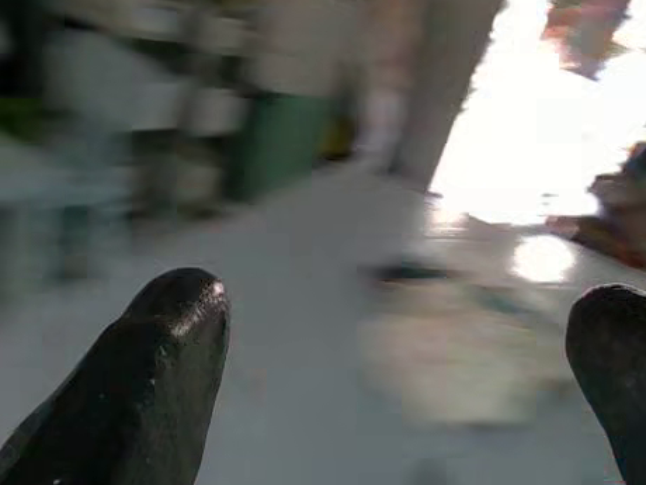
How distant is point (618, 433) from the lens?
8.4cm

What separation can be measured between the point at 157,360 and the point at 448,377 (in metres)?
0.314

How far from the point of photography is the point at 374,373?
0.346 metres

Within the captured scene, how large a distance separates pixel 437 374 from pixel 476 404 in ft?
0.101

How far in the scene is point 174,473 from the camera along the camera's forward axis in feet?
0.246

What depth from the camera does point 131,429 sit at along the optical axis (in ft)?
0.209

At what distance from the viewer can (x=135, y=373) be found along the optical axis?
0.231 feet

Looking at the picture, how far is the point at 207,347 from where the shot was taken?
9.3 cm

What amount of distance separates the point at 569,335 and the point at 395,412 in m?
0.227

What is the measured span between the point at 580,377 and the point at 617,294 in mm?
17

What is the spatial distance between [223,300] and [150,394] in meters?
0.040

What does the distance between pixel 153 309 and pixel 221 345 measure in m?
0.020

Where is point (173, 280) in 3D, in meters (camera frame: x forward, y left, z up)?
(0.099, 0.025, -0.007)

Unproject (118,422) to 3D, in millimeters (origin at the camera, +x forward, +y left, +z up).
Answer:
(64, 22, -20)

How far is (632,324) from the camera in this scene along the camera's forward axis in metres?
0.085

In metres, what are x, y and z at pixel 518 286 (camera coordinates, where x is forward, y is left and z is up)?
(0.570, -0.200, -0.045)

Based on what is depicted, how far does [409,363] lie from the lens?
0.363m

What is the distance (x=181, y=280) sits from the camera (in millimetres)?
99
